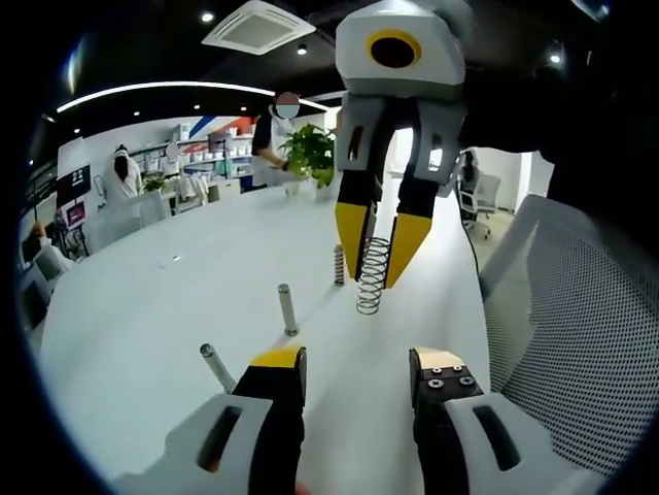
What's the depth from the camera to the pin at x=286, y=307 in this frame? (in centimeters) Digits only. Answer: 21
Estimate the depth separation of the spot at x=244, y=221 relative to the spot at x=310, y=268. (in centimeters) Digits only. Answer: 27
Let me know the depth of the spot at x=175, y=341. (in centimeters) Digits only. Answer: 18
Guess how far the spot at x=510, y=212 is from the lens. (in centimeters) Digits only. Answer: 381
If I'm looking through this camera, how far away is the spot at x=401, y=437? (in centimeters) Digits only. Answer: 11
